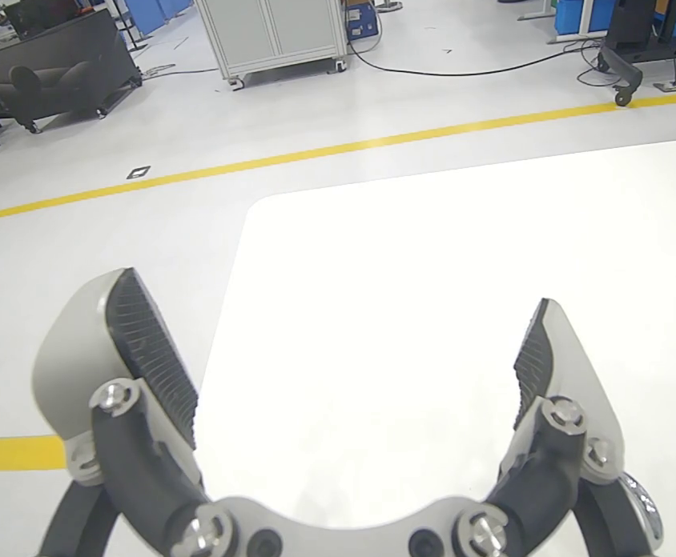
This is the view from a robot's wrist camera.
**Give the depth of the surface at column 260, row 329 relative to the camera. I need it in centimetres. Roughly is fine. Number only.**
34

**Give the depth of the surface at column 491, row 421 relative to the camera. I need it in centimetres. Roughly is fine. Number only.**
25

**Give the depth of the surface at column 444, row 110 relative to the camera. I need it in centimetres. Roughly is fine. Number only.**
212

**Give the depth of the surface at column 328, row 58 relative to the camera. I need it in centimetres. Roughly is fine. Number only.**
312

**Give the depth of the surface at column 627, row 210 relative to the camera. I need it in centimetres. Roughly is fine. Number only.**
35

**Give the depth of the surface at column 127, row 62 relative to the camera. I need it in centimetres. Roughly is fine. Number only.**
364

